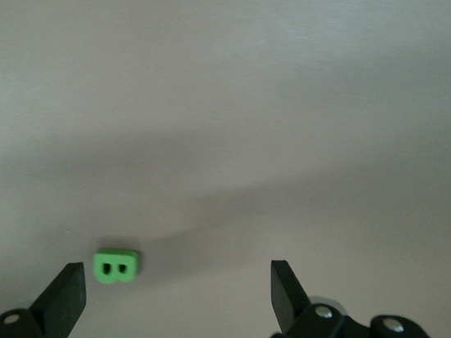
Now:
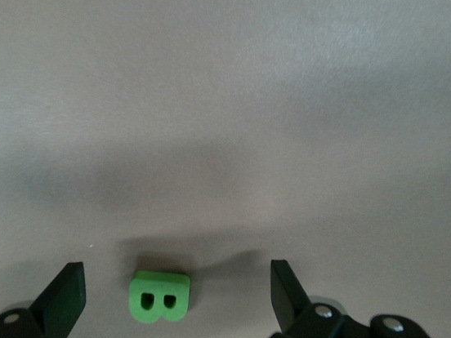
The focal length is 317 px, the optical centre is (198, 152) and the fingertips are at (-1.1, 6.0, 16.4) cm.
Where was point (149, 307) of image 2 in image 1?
[108, 273]
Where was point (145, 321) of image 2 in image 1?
[105, 282]
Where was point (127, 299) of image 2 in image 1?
[92, 267]
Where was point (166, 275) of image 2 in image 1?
[121, 250]
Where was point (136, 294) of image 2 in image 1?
[98, 264]
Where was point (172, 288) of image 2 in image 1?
[124, 260]
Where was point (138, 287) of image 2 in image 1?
[100, 259]
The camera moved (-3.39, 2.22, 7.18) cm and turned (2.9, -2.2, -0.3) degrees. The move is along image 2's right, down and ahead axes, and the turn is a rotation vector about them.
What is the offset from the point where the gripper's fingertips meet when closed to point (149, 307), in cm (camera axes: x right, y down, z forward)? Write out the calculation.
Same point in image 1: (108, 273)
Lens distortion: small
Without the rotation = (108, 273) rotated by (-2.9, 2.2, 0.3) degrees = (119, 290)
Shift in x = 119 − 149 = -30 px
Pixels from centre = 119 − 198 = -79 px
Depth = (focal length × move right − pixels from centre × move ahead) / shift = (317 × (-3.39) − (-79) × 7.18) / (-30) = (-1074.63 − (-567.22)) / (-30) = -507.41 / (-30) = 16.9 cm
Right of the camera = (x − centre x) × depth / focal length = (149 − 198) × 16.9 / 317 = -2.6 cm
Down from the camera = (y − centre y) × depth / focal length = (307 − 152) × 16.9 / 317 = 8.3 cm
Offset = (right, down, depth) − fingertips = (-2.6, 8.3, 16.9) − (-1.1, 6.0, 16.4) = (-1.5, 2.3, 0.5) cm
Between the fingers? no
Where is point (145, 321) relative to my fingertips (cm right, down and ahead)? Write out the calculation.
Same point in image 1: (105, 282)
Lens distortion: small
Without the rotation = (105, 282) rotated by (-2.9, 2.2, 0.3) degrees = (115, 299)
Shift in x = 115 − 145 = -30 px
Pixels from centre = 115 − 198 = -83 px
Depth = (focal length × move right − pixels from centre × move ahead) / shift = (317 × (-3.39) − (-83) × 7.18) / (-30) = (-1074.63 − (-595.94)) / (-30) = -478.69 / (-30) = 16.0 cm
Right of the camera = (x − centre x) × depth / focal length = (145 − 198) × 16.0 / 317 = -2.7 cm
Down from the camera = (y − centre y) × depth / focal length = (321 − 152) × 16.0 / 317 = 8.5 cm
Offset = (right, down, depth) − fingertips = (-2.7, 8.5, 16.0) − (-1.1, 6.0, 16.4) = (-1.6, 2.5, -0.4) cm
Between the fingers? no
